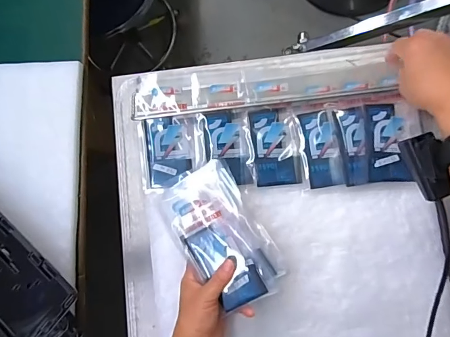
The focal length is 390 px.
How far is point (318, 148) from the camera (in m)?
0.53
